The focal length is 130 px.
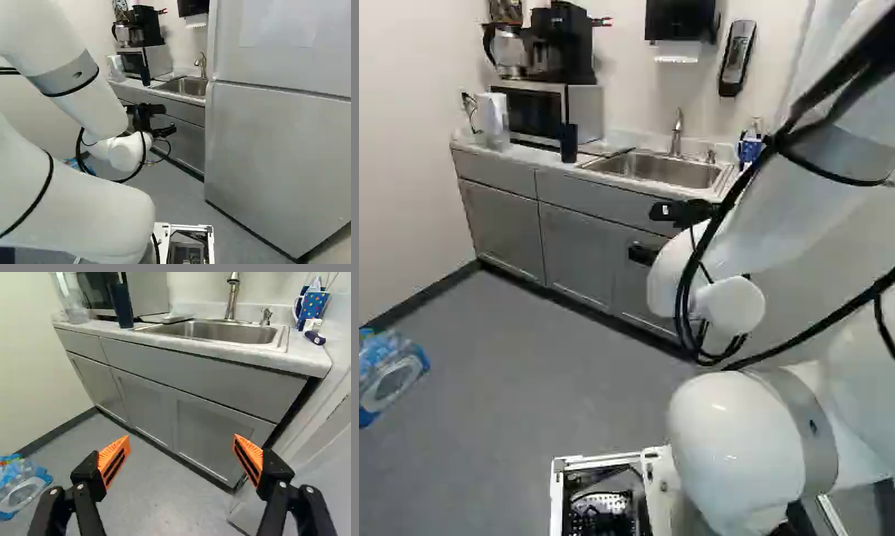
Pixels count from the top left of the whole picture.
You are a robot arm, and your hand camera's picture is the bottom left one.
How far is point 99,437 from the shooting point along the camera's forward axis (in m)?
1.129

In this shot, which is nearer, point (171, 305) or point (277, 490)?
point (277, 490)

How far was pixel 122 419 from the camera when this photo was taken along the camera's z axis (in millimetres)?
1135

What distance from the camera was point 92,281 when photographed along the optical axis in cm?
77.0

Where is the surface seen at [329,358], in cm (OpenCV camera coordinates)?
(35.8, -12.4, 30.1)

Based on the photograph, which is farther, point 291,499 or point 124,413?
point 124,413

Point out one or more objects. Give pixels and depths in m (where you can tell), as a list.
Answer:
- blue dotted mug (313, 306): 0.505 m
- dark blue cup (121, 305): 0.567 m
- clear pitcher (74, 300)
- flat light tray (167, 318)
- sink (230, 332): 0.734 m
- faucet (233, 295): 0.662 m

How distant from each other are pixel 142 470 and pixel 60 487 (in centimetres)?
89.7

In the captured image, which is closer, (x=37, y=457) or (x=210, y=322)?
(x=210, y=322)

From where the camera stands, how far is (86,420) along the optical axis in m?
1.301

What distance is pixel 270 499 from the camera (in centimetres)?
9.5

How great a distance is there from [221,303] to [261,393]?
73.0 cm

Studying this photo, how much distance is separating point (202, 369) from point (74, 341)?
93.1cm

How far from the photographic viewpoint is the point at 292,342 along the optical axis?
40.6 cm

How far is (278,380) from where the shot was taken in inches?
13.70

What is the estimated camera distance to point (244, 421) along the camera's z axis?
481mm

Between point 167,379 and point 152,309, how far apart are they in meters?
0.599

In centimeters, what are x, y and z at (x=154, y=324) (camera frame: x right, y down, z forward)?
(-15.2, -48.3, 73.1)
